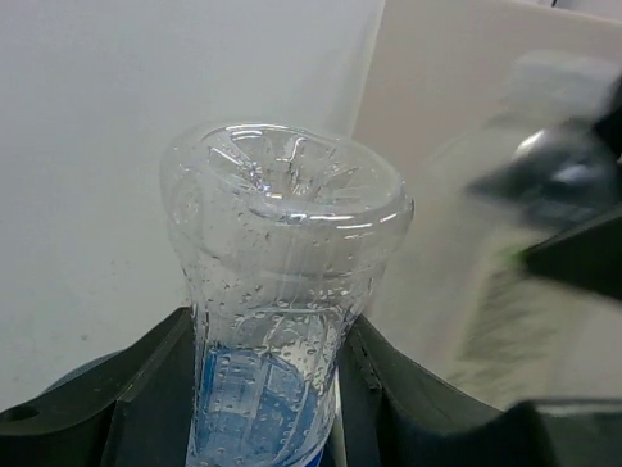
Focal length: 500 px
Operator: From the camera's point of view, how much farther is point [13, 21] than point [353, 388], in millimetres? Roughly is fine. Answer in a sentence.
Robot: The gap is 241 mm.
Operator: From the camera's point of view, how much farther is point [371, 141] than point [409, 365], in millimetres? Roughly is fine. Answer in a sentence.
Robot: The gap is 744 mm.
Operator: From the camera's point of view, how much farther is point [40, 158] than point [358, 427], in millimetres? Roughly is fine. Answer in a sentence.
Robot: The gap is 302 mm.
